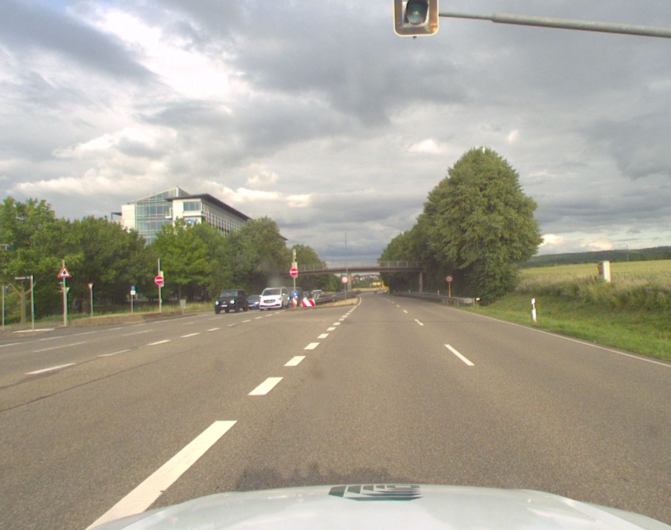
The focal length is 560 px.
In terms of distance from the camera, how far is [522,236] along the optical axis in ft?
146

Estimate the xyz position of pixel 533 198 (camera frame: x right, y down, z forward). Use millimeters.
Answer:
(16966, -5596, 46530)

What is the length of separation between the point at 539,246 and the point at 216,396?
41.1 meters

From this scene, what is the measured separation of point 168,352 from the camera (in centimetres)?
1434

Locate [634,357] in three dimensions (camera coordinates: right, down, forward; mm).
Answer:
(6291, 1912, 11239)

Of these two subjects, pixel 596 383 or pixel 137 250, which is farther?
pixel 137 250

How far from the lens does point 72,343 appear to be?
2035 centimetres

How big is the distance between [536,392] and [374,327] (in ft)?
44.0

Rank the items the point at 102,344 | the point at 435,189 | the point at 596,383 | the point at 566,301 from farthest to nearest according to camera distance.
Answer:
the point at 435,189 > the point at 566,301 > the point at 102,344 > the point at 596,383

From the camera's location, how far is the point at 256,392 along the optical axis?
8377mm

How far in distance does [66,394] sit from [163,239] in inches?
2808

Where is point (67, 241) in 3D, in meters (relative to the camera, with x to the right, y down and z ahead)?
(-22.70, -1.97, 48.95)

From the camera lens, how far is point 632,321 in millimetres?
20270

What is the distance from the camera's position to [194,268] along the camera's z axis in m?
76.7

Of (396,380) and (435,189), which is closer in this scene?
(396,380)

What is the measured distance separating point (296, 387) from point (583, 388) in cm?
431

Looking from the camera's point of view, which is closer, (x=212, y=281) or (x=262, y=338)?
(x=262, y=338)

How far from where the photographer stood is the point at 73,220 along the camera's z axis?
62.5 metres

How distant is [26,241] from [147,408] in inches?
1911

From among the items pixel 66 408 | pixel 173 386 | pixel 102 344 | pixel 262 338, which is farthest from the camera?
pixel 102 344

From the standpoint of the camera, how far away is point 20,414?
734cm

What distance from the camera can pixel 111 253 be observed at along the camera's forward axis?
55606 mm

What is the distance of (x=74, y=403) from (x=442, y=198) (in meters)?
45.0
